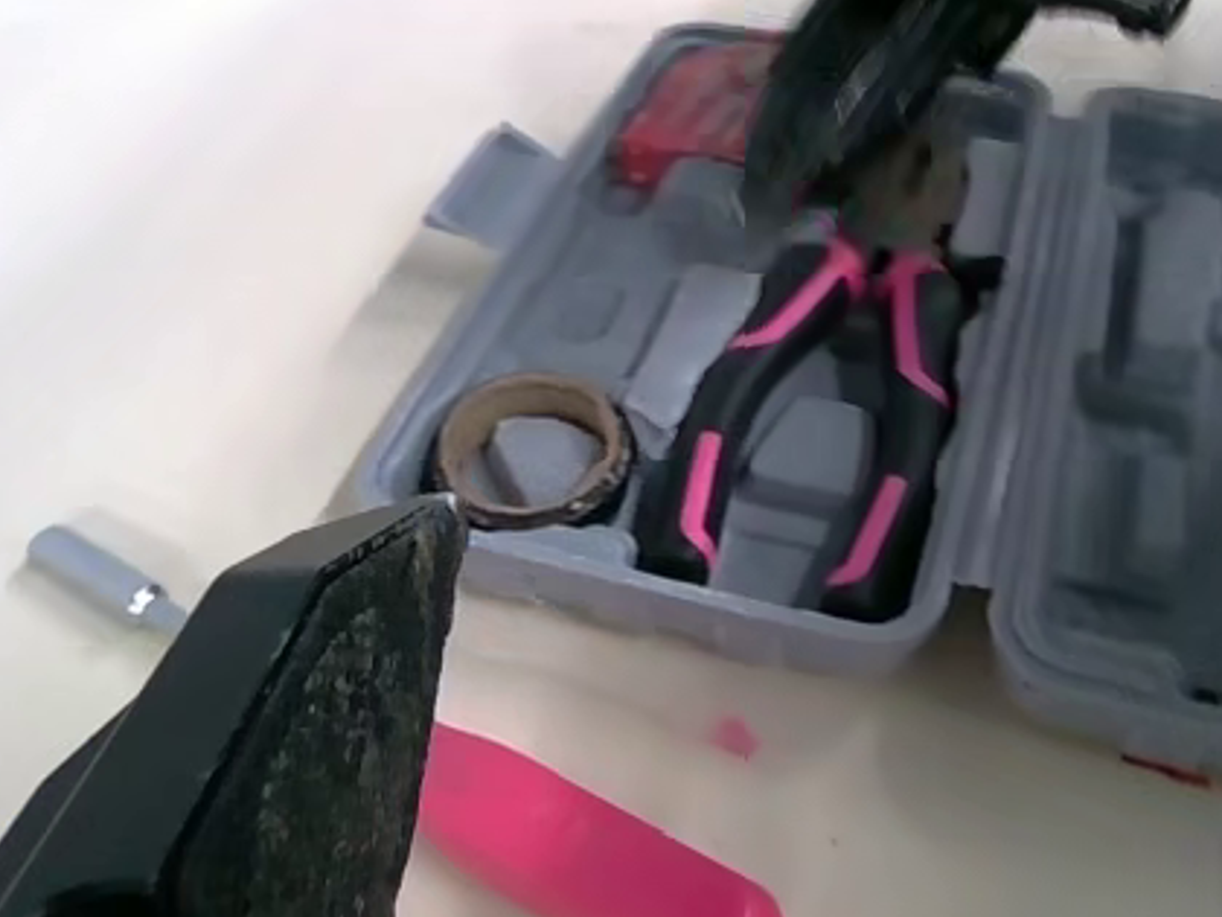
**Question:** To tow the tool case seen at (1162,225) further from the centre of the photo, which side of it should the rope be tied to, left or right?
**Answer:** Right.

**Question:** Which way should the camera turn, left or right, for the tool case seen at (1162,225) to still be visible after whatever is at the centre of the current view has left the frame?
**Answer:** Right.

